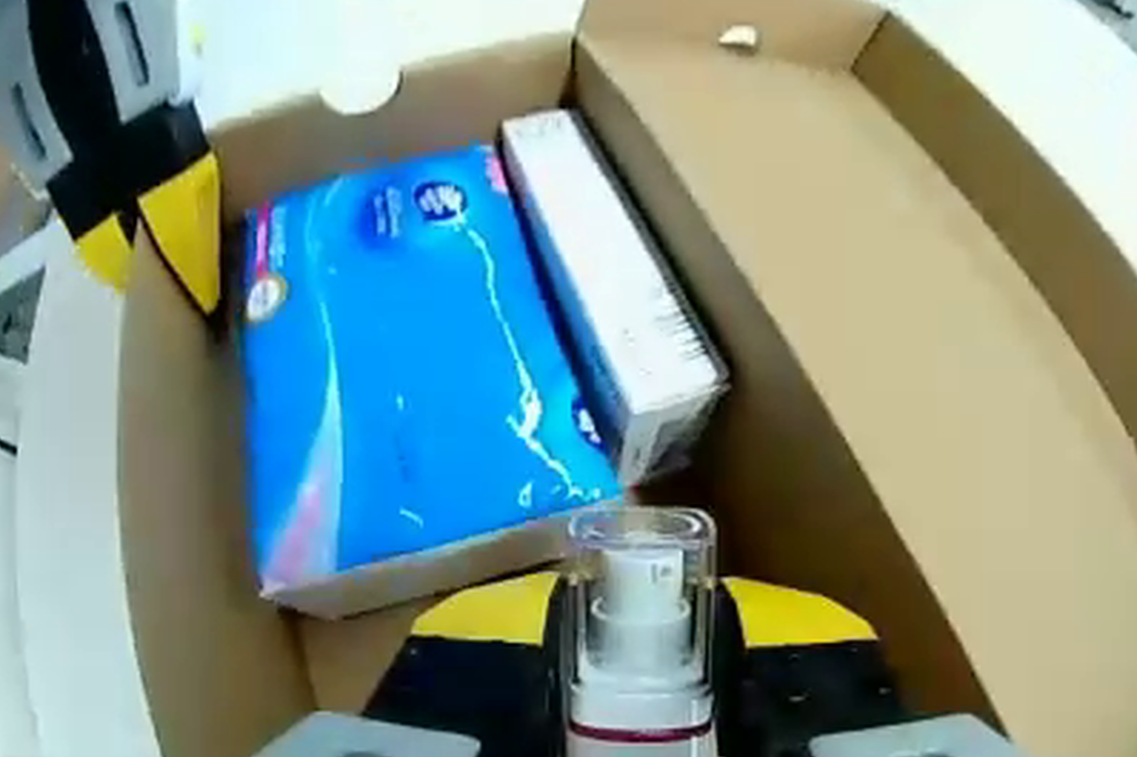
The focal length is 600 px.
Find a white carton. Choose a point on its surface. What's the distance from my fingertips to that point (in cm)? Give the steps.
Where the fingertips would meet: pixel (669, 556), depth ≈ 12.8 cm
White carton: pixel (615, 295), depth ≈ 16.4 cm
Ahead = object depth − fingertip depth = 16.4 − 12.8 = 3.6 cm
Right of the fingertips ≈ -1.2 cm
Down from the fingertips ≈ -5.9 cm
Distance = √(ahead² + right² + down²) = √(3.6² + (-1.2)² + (-5.9)²) = 7.0 cm
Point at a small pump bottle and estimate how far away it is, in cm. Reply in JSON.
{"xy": [638, 715], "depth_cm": 9.2}
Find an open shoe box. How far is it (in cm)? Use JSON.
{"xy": [1029, 387], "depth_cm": 15.8}
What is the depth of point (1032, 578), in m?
0.110
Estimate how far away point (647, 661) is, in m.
0.098
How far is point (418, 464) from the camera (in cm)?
13.9
